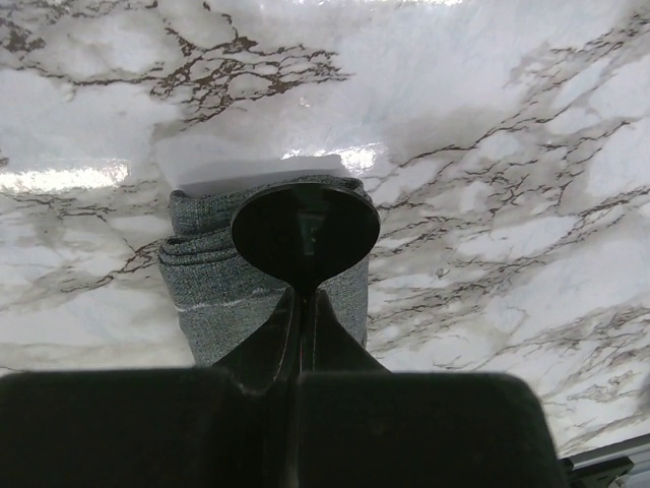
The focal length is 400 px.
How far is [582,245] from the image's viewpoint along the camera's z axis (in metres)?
0.239

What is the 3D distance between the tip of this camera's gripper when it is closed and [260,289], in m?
0.024

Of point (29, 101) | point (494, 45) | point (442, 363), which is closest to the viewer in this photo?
point (29, 101)

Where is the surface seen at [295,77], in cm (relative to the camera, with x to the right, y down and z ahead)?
(-1.2, -6.2, 14.5)

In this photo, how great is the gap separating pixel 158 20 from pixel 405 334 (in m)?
0.196

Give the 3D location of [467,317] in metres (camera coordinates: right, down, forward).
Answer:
(0.087, 0.043, 0.246)

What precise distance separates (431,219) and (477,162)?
0.034m

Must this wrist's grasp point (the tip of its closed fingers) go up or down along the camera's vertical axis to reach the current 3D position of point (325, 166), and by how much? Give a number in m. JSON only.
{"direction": "up", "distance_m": 0.053}

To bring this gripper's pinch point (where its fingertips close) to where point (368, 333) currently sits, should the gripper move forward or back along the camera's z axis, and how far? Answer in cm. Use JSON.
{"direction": "forward", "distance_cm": 8.1}

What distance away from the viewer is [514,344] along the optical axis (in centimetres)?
27.5

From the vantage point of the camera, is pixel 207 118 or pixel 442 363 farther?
pixel 442 363

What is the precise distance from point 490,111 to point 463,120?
0.042ft

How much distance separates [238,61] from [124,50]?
36 mm

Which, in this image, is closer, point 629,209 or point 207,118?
point 207,118

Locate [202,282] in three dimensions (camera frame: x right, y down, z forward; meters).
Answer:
(-0.049, 0.013, 0.157)

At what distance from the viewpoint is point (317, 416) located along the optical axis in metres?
0.033

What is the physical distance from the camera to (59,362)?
0.603 ft

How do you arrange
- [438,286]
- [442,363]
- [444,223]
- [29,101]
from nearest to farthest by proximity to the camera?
[29,101], [444,223], [438,286], [442,363]

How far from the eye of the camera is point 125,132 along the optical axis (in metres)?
0.140

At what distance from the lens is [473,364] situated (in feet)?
0.907

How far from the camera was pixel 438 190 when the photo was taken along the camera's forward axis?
0.619 ft

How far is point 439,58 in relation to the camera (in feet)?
0.508

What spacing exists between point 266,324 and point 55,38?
0.109 m

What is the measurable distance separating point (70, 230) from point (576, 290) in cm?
28.9

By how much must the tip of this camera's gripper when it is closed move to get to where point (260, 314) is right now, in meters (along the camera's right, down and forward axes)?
(-0.022, 0.009, 0.018)

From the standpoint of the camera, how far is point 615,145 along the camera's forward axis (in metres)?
0.203

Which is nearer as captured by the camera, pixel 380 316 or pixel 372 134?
pixel 372 134
